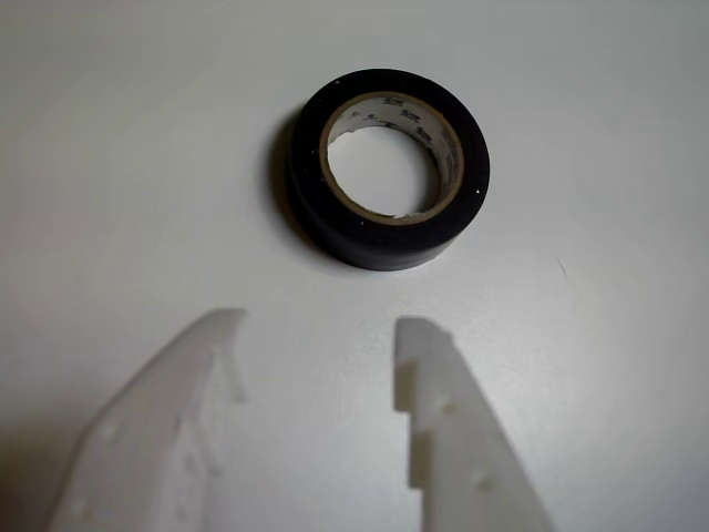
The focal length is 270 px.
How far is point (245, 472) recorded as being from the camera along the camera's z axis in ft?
0.376

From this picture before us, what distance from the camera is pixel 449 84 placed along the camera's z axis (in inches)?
6.14

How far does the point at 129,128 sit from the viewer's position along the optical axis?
13.8 cm

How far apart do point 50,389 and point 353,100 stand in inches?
7.31

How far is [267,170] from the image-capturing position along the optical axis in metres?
0.139

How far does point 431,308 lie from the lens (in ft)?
0.435

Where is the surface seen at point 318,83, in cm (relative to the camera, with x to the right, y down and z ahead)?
(-1.5, -10.0, 14.9)

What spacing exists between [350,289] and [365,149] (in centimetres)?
7.6

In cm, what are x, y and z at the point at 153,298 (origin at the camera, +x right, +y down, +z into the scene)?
(-8.8, 1.5, 12.4)

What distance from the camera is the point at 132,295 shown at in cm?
12.4

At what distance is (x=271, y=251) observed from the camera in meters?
0.132

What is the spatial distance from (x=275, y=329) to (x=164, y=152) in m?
0.105

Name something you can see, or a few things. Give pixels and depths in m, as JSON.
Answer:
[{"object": "tape roll", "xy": [382, 238], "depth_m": 0.119}]

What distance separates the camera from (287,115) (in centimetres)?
14.5

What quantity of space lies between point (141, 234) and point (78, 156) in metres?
0.054
